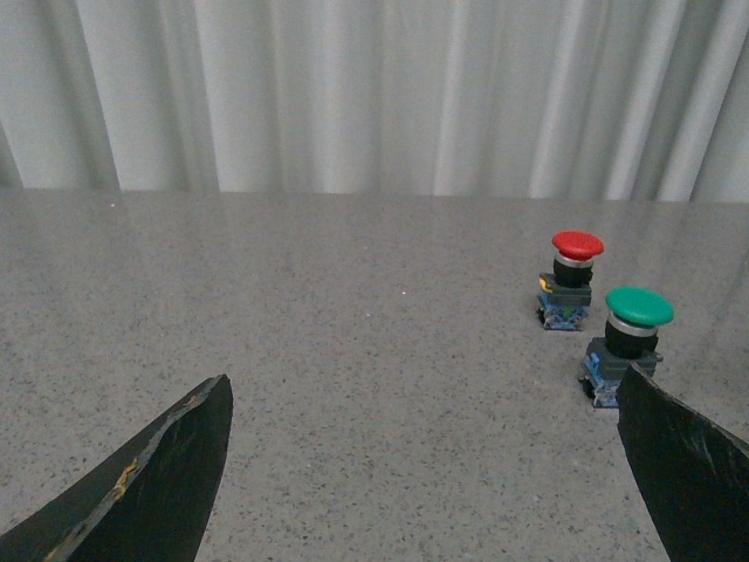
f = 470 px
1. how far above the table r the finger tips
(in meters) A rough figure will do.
The drop is 0.15 metres.
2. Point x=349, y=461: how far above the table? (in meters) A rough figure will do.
It's 0.00 metres up.
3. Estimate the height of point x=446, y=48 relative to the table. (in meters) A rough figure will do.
Its height is 0.20 metres.
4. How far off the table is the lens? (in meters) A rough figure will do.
The camera is at 0.22 metres.
